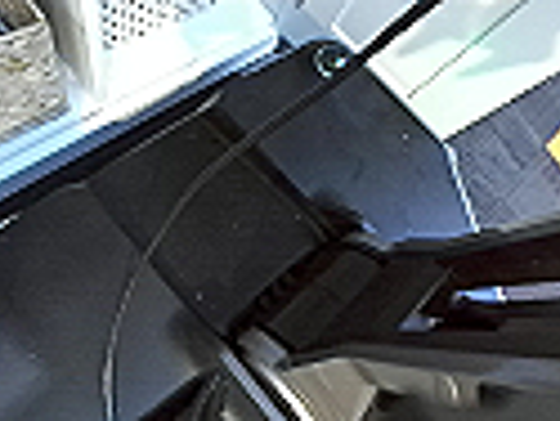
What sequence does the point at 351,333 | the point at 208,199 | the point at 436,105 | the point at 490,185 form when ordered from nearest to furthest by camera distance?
the point at 351,333, the point at 208,199, the point at 436,105, the point at 490,185

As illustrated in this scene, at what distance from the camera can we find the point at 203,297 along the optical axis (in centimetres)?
44.7

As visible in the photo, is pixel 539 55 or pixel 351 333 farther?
pixel 539 55

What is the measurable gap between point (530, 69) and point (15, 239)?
70.5 cm

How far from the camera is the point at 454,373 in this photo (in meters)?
0.180

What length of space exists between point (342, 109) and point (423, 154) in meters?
0.132

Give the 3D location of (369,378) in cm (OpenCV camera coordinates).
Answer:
(5.6, 10.5, 24.8)

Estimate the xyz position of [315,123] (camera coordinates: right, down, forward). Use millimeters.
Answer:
(48, -118, 550)

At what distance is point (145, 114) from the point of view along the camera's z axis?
73.2cm

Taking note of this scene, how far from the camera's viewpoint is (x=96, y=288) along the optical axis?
0.399 metres

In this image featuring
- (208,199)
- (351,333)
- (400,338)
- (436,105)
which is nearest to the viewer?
(400,338)

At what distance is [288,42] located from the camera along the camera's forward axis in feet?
2.856

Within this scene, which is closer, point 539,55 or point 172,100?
point 539,55

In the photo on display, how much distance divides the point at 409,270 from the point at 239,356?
0.179m

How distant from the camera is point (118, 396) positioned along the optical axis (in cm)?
36.8

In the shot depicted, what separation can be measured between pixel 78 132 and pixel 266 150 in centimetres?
32.9

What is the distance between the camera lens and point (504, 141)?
42.82 inches

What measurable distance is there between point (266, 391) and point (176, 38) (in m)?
0.640

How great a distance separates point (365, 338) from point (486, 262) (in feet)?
0.297

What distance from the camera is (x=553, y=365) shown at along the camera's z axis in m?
0.140

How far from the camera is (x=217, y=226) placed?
1.608ft

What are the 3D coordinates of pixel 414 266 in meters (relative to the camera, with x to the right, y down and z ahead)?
(0.104, 0.044, 0.313)

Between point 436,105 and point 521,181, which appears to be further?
point 521,181
